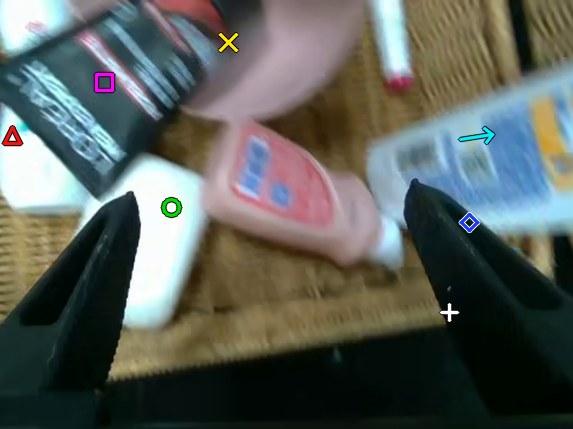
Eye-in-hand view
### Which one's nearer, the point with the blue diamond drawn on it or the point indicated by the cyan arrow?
point with the blue diamond drawn on it

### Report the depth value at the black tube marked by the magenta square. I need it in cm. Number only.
17.3

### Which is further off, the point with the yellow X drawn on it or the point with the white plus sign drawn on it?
point with the yellow X drawn on it

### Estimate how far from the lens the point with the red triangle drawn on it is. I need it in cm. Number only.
17.0

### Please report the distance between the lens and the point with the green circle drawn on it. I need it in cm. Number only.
19.0

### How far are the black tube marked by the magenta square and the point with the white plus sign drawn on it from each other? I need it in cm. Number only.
16.9

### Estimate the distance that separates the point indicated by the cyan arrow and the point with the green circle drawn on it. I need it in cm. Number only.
14.7

